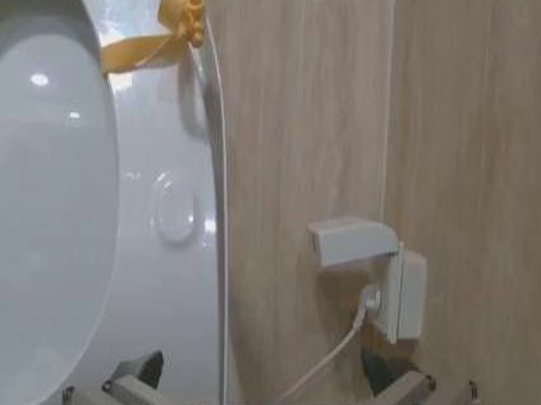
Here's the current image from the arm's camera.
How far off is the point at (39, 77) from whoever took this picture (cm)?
approx. 37.8 centimeters
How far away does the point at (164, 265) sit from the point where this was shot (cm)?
approx. 30.2 centimeters
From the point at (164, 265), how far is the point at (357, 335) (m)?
approx. 0.377 meters
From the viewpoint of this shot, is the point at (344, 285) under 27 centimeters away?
nope
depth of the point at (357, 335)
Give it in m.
approx. 0.599 meters
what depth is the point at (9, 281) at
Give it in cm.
approx. 35.3 centimeters
